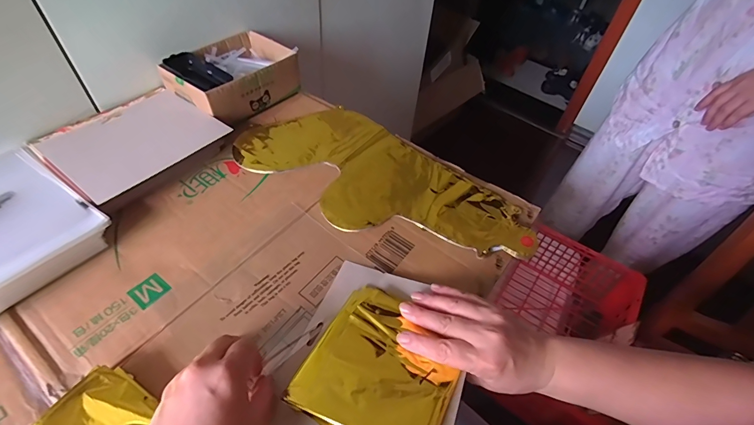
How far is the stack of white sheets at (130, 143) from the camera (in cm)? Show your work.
Edges: (29, 147), (231, 129)
Physical size ≈ 28.1 cm
Apparent size = √((231 − 29)² + (147 − 129)²) = 203 px
Focal length ≈ 370 px
Distance = focal length × physical size ÷ apparent size = 370 × 28.1 ÷ 203 = 51.2 cm
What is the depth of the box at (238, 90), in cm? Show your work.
Edges: (176, 93), (295, 51)
Physical size ≈ 21.2 cm
Apparent size = √((295 − 176)² + (93 − 51)²) = 126 px
Distance = focal length × physical size ÷ apparent size = 370 × 21.2 ÷ 126 = 62.3 cm
